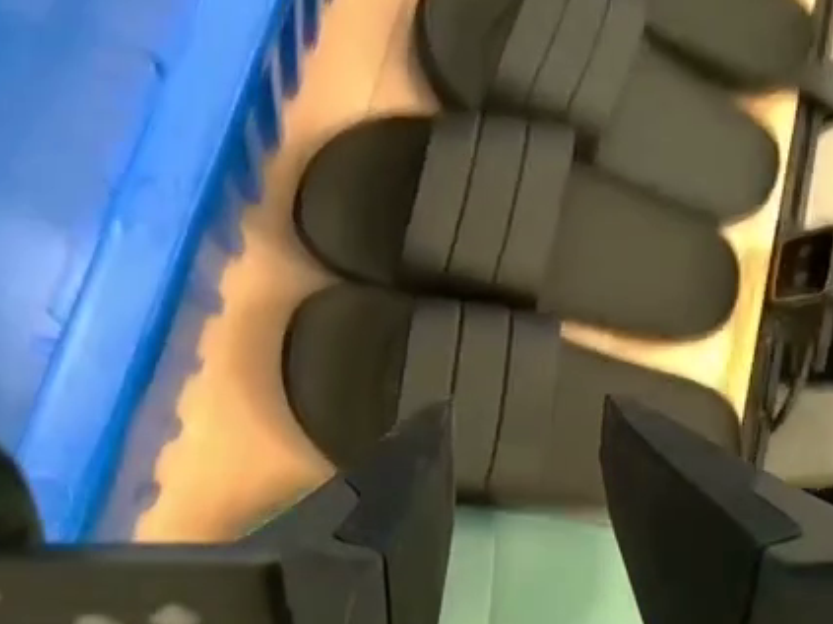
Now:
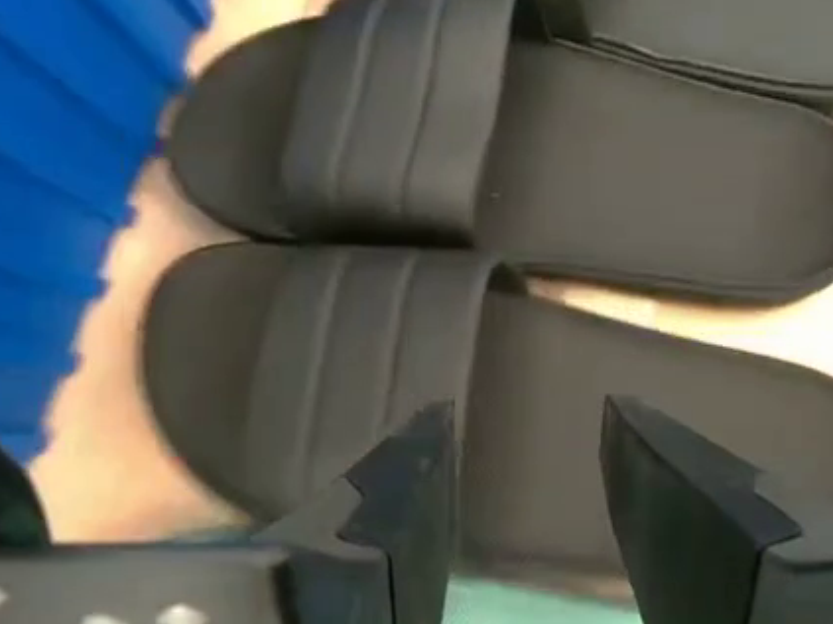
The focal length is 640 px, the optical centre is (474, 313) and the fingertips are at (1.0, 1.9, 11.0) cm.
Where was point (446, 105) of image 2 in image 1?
[525, 213]
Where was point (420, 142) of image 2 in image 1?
[508, 237]
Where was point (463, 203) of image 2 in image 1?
[536, 280]
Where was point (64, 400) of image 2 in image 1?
[187, 392]
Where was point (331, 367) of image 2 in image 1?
[455, 382]
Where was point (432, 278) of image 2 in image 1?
[521, 330]
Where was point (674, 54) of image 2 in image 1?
[641, 180]
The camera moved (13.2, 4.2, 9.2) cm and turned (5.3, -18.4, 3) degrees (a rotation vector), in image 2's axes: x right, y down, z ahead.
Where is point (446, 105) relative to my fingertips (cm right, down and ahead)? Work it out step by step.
Same point in image 1: (525, 213)
Lens distortion: small
With the camera's turn undone = (525, 213) rotated by (-5.3, 18.4, -3) degrees = (739, 259)
Disparity in x = 739 - 446 = 293 px
Pixels from centre = 739 - 474 = 265 px
Depth = (focal length * move right - pixels from centre * move ahead) / disparity = (640 * 13.2 - 265 * 9.2) / 293 = (8448 - 2438) / 293 = 6010 / 293 = 20.5 cm
Right of the camera = (x - centre x) * depth / focal length = (446 - 474) * 20.5 / 640 = -0.9 cm
Down from the camera = (y - centre y) * depth / focal length = (105 - 313) * 20.5 / 640 = -6.7 cm
Offset = (right, down, depth) - fingertips = (-0.9, -6.7, 20.5) - (1.0, 1.9, 11.0) = (-1.9, -8.6, 9.5) cm
Between the fingers? no
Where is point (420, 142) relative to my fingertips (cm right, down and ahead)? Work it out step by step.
Same point in image 1: (508, 237)
Lens distortion: small
With the camera's turn undone = (508, 237) rotated by (-5.3, 18.4, -3) degrees = (721, 286)
Disparity in x = 721 - 420 = 301 px
Pixels from centre = 721 - 474 = 247 px
Depth = (focal length * move right - pixels from centre * move ahead) / disparity = (640 * 13.2 - 247 * 9.2) / 301 = (8448 - 2272.4) / 301 = 6175.6 / 301 = 20.5 cm
Right of the camera = (x - centre x) * depth / focal length = (420 - 474) * 20.5 / 640 = -1.7 cm
Down from the camera = (y - centre y) * depth / focal length = (142 - 313) * 20.5 / 640 = -5.5 cm
Offset = (right, down, depth) - fingertips = (-1.7, -5.5, 20.5) - (1.0, 1.9, 11.0) = (-2.7, -7.4, 9.5) cm
Between the fingers? no
